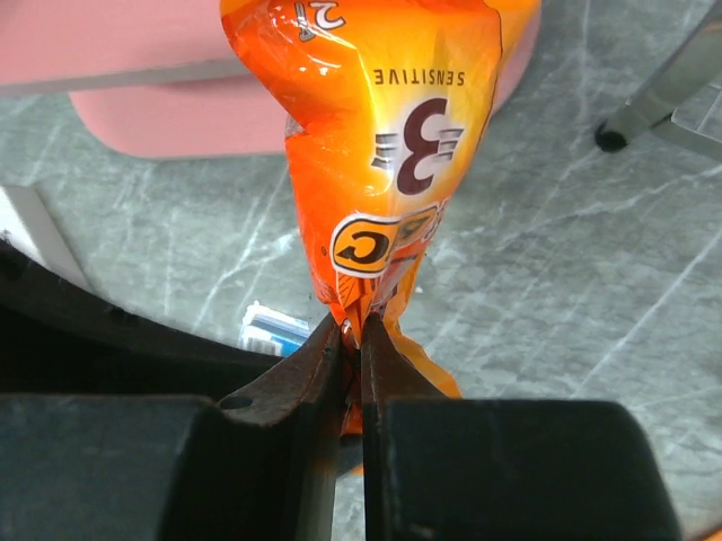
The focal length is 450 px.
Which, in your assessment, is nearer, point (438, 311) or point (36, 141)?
point (438, 311)

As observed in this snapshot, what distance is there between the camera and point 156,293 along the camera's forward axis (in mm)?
413

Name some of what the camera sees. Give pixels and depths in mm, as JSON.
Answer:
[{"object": "shelf", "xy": [147, 113], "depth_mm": 373}, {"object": "orange packet", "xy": [384, 147], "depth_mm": 102}]

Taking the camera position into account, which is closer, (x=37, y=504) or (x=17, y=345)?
(x=37, y=504)

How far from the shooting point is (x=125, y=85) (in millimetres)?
196

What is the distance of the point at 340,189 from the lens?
0.109 metres

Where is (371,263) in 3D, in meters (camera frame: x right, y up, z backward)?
(0.001, 0.001, -0.116)

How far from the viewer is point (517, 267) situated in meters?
0.335

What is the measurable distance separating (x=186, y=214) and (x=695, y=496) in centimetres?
46.0

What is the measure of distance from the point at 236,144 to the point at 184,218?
9.3 centimetres

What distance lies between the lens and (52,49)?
0.190 meters

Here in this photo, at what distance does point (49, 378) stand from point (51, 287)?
1.09 inches

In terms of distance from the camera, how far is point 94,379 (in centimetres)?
13.8

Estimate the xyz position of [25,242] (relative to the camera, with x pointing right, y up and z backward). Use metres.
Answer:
(-0.319, 0.023, -0.407)

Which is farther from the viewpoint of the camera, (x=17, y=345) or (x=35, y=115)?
(x=35, y=115)

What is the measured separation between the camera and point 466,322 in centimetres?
34.6

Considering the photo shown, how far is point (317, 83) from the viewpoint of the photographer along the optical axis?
0.330ft

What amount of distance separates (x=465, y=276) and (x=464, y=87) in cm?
25.1
